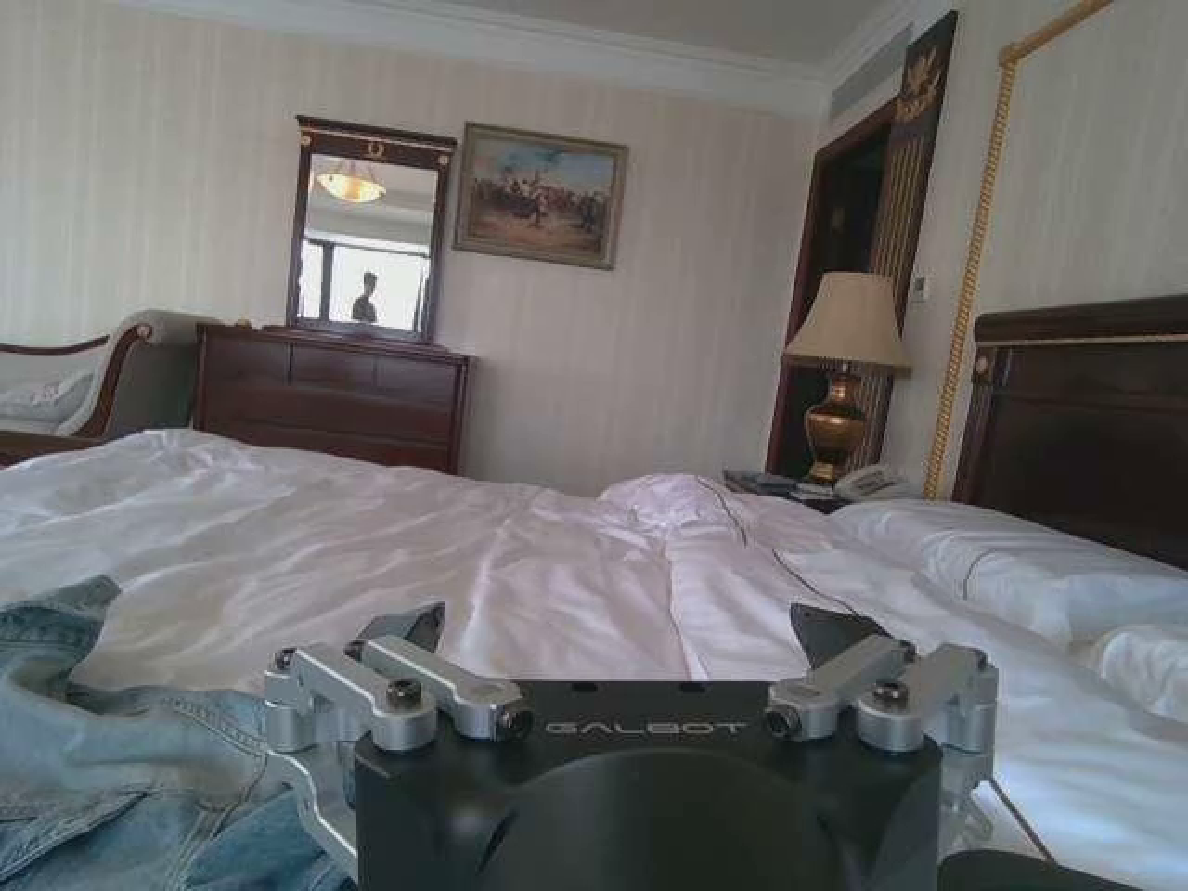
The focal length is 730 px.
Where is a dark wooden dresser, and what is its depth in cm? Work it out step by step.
Pixel: (377, 400)
Edges: (198, 377), (463, 412)
Size in pixels = sqrt((463 - 198)^2 + (412 - 377)^2) = 267 px
True size ≈ 113.6 cm
Distance from the camera = focal length * true size / size in pixels = 730 * 113.6 / 267 = 310.6 cm
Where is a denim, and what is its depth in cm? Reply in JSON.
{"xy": [138, 787], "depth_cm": 42.0}
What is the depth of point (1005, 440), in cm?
188.6
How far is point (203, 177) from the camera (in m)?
3.417
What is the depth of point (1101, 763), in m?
0.512
